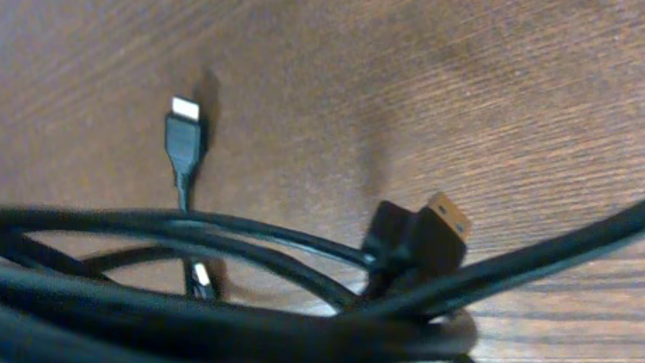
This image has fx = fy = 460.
how far away is the spot at pixel (94, 90) from the camera in this shot
I need it in mm.
Answer: 310
If I'm looking through this camera, how far away is the spot at pixel (63, 60), in mm?
Answer: 325
Compare the depth of the spot at pixel (159, 45) and the spot at pixel (401, 55). Which is farther?
Answer: spot at pixel (159, 45)
What's the range from the camera to the spot at pixel (253, 6), in mm?
Answer: 220
Tell me how far into the scene the spot at pixel (86, 161) sits, measured from the camera. I need it in mm.
Answer: 333
Find the depth of the spot at pixel (243, 31). I need it in mm.
Answer: 226
